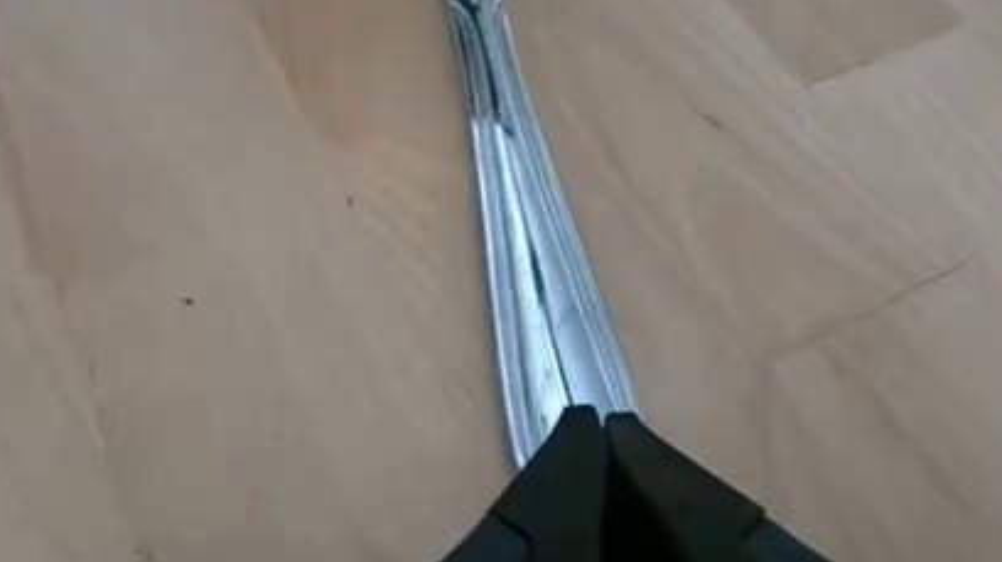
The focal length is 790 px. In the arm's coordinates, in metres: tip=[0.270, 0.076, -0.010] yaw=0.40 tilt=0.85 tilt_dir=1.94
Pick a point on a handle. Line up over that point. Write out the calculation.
Handle: pixel (526, 288)
Spot straight below the gripper: (598, 446)
Offset right in the picture: about -0.011 m
Offset up in the picture: about 0.025 m
Picture right, in the arm's axes = (cos(yaw), sin(yaw)) = (cos(0.40), sin(0.40)) = (0.921, 0.389)
Picture up, in the arm's axes = (-sin(yaw), cos(yaw)) = (-0.389, 0.921)
Move = offset right * picture right + offset up * picture up = -0.011 * (0.921, 0.389) + 0.025 * (-0.389, 0.921) = (-0.020, 0.019) m
Goal = tip + move = (0.270, 0.076) + (-0.020, 0.019) = (0.250, 0.095) m
Distance to move = sqrt((-0.020)^2 + 0.019^2) = 0.028 m
Already lined up (within 0.02 m)? 0.028 >= 0.02, so no
